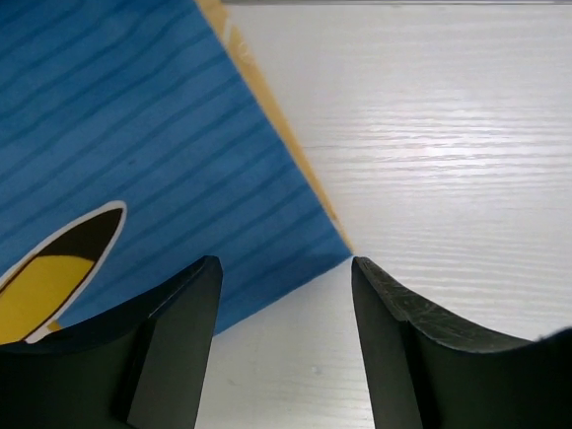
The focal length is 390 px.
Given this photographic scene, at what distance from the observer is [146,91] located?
175mm

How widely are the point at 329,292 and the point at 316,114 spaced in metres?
0.083

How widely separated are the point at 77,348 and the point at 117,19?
163mm

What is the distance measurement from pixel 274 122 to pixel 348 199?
4.9 centimetres

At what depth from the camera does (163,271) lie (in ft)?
0.586

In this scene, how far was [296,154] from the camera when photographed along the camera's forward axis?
0.175 m

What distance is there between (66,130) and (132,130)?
33 mm

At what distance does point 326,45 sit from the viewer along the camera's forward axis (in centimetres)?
17.5

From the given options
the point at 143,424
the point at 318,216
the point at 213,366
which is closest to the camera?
the point at 143,424

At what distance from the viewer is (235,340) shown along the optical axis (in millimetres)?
187

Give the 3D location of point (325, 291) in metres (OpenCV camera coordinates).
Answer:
(0.019, 0.037, 0.182)

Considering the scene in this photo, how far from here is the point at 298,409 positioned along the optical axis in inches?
7.39

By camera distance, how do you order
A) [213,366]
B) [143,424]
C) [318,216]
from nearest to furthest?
[143,424]
[318,216]
[213,366]

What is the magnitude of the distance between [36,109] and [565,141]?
24.3 cm

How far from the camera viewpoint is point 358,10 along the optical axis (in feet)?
0.569

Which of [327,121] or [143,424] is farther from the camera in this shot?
[327,121]

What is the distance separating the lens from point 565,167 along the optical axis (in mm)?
170

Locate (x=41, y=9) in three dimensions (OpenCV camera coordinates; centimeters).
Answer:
(-11.0, -9.2, 17.7)

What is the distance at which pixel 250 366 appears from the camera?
0.188m

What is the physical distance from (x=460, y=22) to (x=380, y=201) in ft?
0.287

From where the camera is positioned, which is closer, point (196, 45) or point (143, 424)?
point (143, 424)

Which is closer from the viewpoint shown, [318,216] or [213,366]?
[318,216]

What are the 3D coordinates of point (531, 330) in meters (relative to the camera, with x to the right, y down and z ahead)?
(0.116, 0.055, 0.177)
